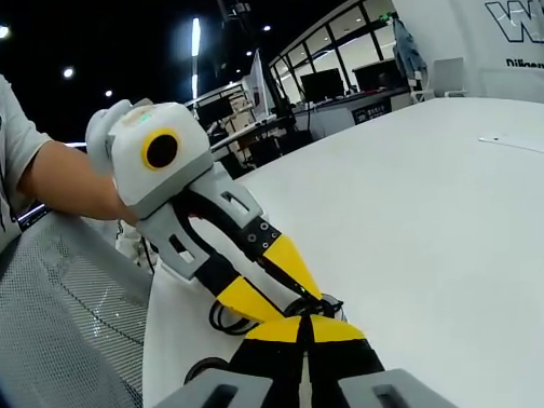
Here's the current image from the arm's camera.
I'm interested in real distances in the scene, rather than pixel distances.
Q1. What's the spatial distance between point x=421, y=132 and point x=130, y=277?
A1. 61.9 cm

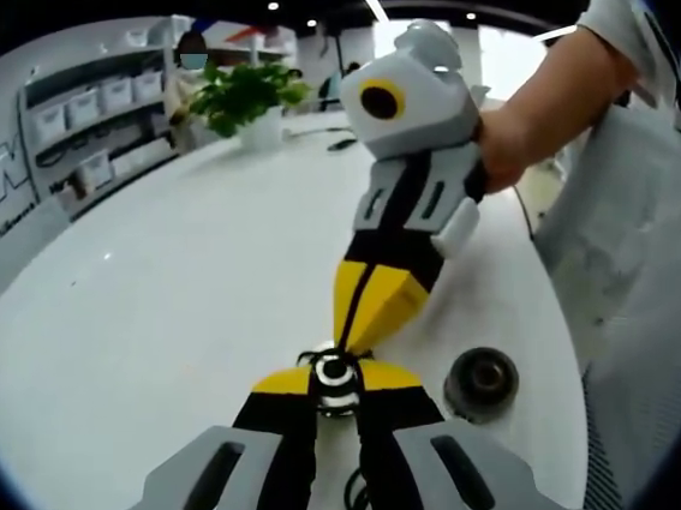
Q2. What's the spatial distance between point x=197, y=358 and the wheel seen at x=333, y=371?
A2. 10.1 cm

